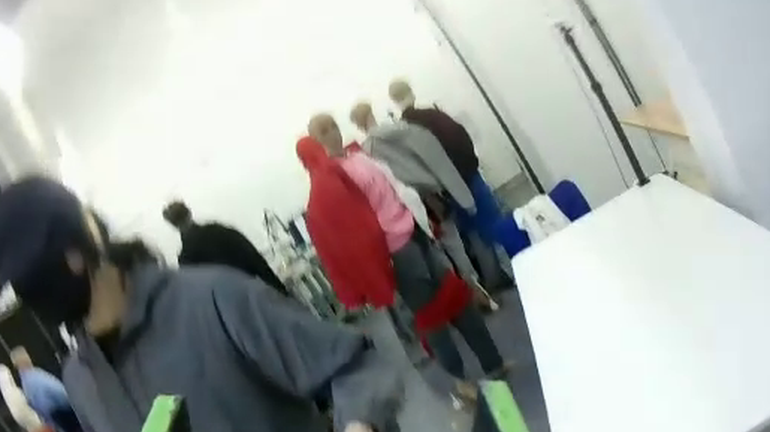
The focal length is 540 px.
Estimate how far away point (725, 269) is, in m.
0.83
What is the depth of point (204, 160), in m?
5.01
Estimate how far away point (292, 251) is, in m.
4.98
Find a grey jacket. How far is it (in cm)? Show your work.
Location: (407, 148)
Endpoints: (379, 126), (475, 207)
Size in pixels = sqrt((475 - 379)^2 + (207 - 126)^2) = 126 px
True size ≈ 75.8 cm
Distance from the camera = focal length * true size / size in pixels = 540 * 75.8 / 126 = 324.9 cm
